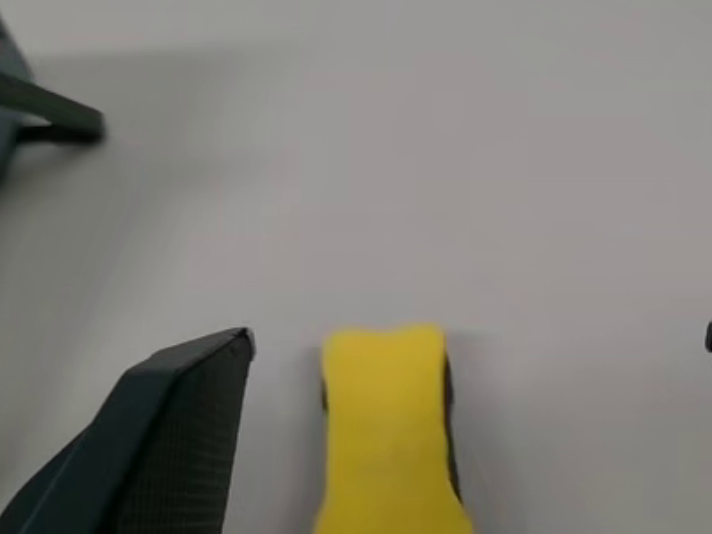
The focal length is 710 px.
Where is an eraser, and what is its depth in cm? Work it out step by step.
Location: (388, 458)
Endpoints: (324, 470), (455, 457)
Apparent span = √((455 − 324)² + (470 − 457)²) = 132 px
True span ≈ 3.2 cm
Distance from the camera = focal length × true span ÷ apparent span = 710 × 3.2 ÷ 132 = 17.2 cm
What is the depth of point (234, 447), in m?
0.096
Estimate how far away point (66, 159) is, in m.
0.278
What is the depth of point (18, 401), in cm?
20.2
